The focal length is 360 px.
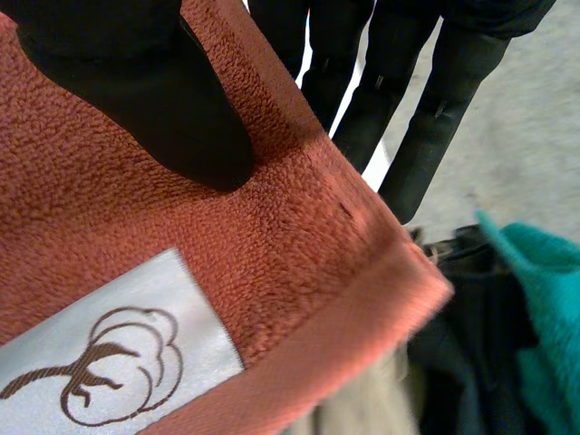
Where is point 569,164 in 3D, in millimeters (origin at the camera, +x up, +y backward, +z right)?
(67, -475, 380)

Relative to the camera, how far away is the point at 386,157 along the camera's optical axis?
0.592 meters

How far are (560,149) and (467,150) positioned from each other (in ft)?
0.373

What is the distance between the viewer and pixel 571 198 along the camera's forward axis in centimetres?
48.2

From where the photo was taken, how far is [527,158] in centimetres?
49.7

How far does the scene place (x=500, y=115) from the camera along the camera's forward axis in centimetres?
50.2

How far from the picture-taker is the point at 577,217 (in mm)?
483

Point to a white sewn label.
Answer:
(109,353)

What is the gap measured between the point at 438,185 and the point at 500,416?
1.469 feet

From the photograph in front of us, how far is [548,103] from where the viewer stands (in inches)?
18.57

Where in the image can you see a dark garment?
[470, 362]

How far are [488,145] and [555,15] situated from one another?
0.172m

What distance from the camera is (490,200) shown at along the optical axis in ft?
1.744

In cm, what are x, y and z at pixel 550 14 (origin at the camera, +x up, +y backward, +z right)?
(25.5, -45.2, 33.6)

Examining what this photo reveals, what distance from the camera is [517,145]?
0.499 m

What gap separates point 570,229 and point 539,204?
0.051 m
